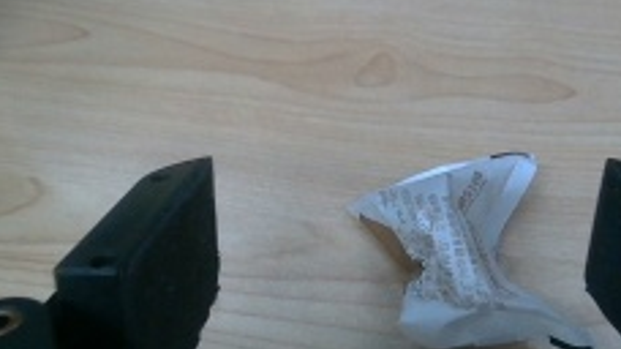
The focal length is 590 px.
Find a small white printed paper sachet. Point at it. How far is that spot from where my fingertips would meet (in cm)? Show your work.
Where the fingertips would meet: at (391, 208), depth ≈ 11.2 cm
Small white printed paper sachet: at (445, 208), depth ≈ 12.8 cm
Forward = object depth - fingertip depth = 12.8 - 11.2 = 1.6 cm
Right of the fingertips ≈ 1.3 cm
Down from the fingertips ≈ 0.1 cm
Distance = √(forward² + right² + down²) = √(1.6² + 1.3² + 0.1²) = 2.1 cm
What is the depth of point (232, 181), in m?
0.167
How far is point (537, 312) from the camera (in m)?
0.117
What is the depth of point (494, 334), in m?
0.122
